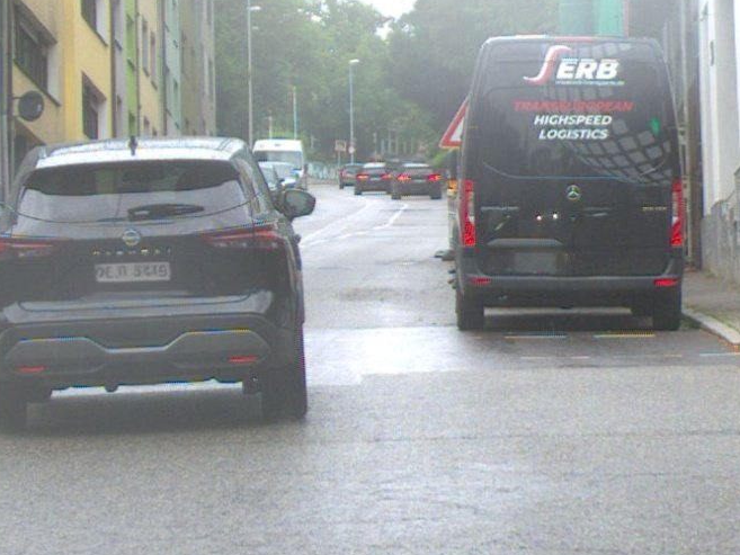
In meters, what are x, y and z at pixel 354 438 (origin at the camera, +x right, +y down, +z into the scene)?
(-0.08, 0.84, 20.24)

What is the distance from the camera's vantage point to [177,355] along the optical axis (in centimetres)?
2024

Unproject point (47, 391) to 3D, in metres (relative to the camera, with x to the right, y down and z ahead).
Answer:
(-1.70, 0.60, 20.40)

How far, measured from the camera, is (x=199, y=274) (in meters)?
20.3

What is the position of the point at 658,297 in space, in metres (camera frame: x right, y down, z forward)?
(2.53, 0.18, 33.92)

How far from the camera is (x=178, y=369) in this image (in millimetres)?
20273

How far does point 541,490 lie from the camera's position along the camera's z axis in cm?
1741

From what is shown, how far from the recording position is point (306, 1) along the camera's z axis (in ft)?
66.6

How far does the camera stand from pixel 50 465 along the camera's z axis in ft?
63.5

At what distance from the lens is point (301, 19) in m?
20.3

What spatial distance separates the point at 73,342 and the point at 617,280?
13244 millimetres

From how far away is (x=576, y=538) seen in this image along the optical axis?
1543 cm

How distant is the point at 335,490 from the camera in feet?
57.6
